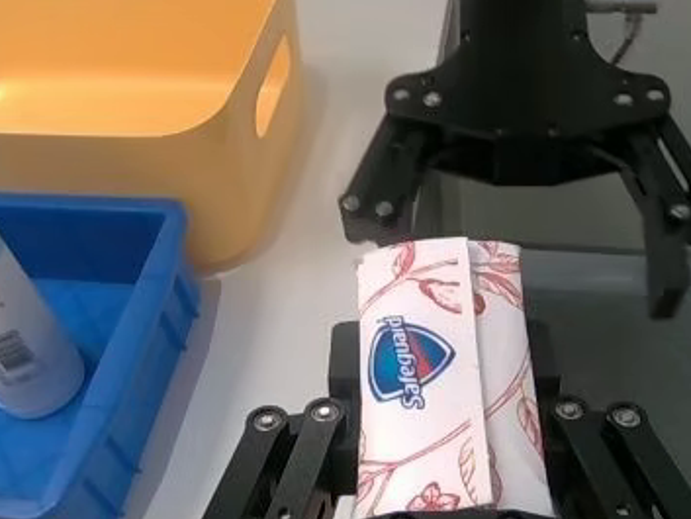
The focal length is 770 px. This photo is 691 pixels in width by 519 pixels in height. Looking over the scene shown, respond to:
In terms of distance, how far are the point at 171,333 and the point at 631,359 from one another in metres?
0.95

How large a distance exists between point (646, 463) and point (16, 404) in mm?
360

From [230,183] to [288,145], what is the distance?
10.5 cm

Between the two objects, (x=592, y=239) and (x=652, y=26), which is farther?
(x=592, y=239)

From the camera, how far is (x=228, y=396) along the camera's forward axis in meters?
0.41

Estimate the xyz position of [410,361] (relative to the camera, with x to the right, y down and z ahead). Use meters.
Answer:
(0.013, 0.020, 0.149)

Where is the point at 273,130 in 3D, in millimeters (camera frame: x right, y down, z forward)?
(-43, -79, 477)

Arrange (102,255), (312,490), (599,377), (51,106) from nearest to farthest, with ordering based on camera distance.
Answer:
(312,490)
(102,255)
(51,106)
(599,377)

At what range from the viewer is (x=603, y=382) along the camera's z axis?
116.2 centimetres

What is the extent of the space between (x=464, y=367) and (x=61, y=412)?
0.34 m

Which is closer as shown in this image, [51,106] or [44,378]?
[44,378]

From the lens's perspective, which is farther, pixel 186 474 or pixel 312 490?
pixel 186 474

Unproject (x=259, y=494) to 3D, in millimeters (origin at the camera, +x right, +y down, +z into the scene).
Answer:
(-16, 43, 143)

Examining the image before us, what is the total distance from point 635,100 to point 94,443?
24.6cm

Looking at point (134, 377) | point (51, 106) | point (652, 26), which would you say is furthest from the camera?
point (652, 26)

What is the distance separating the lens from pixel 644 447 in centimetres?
14.0

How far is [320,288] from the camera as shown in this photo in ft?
1.50

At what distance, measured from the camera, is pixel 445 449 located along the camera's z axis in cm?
13.9

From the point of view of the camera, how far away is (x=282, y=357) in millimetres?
427

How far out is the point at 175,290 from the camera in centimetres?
41.7

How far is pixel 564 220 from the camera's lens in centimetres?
117.9

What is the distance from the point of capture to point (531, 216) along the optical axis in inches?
46.48

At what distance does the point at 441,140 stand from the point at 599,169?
0.169 feet
